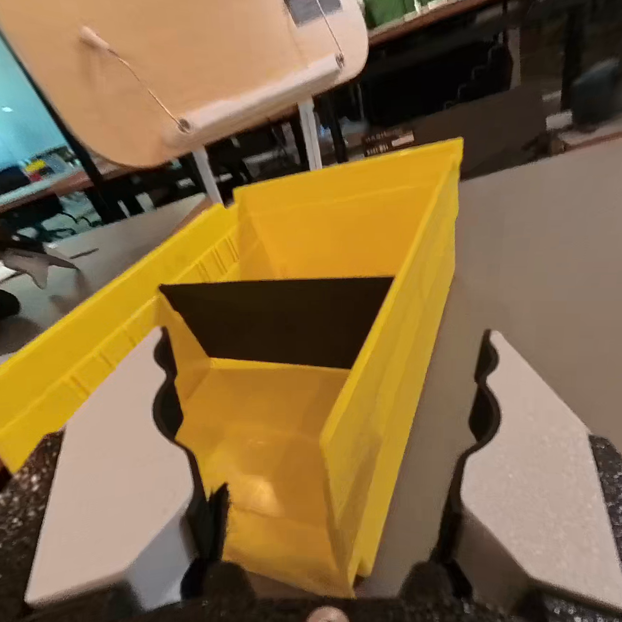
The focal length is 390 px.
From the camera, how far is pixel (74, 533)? Around 6.1 cm.
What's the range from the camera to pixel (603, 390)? Somewhere near 20.1 cm.
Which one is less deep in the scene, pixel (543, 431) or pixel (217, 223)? The closer one is pixel (543, 431).
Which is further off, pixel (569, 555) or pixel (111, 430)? That's pixel (111, 430).
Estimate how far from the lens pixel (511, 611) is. Estimated at 5.6 cm.
